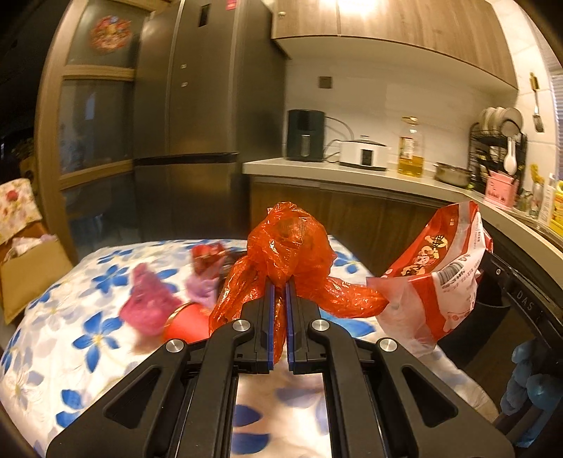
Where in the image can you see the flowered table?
(70, 317)

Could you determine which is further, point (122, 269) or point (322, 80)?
point (322, 80)

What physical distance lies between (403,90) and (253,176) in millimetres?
1131

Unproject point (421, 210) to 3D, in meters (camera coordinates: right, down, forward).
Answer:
(0.599, -0.083, 0.778)

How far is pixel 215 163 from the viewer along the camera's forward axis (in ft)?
2.81

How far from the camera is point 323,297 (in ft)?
0.44

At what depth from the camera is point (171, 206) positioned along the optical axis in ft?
3.33

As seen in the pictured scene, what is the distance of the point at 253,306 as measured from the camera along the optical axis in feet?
0.30

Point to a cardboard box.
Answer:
[28, 271]

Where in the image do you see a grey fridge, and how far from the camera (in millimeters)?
(197, 116), 799 millimeters

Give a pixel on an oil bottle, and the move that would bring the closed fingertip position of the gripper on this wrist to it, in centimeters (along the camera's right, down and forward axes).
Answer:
(411, 150), offset (71.5, -47.3, 84.3)

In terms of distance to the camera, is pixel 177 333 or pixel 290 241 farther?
pixel 177 333

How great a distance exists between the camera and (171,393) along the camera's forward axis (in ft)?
0.15

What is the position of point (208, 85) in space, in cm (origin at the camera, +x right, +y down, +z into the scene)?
(-30.2, -61.2, 73.3)

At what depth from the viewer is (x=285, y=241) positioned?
0.13 metres

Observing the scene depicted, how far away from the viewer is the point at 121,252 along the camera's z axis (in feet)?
1.50

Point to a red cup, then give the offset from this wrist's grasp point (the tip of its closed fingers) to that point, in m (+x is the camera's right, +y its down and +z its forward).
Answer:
[187,322], offset (-0.101, 0.065, 0.075)

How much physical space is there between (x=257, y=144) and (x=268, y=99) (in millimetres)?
295

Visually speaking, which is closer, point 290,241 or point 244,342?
point 244,342

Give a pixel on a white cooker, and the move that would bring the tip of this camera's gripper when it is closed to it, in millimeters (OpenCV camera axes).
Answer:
[364, 155], offset (422, -409, 853)

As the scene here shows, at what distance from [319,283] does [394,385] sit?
8.9 centimetres

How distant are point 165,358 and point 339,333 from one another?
6.2 centimetres

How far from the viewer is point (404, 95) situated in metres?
1.04
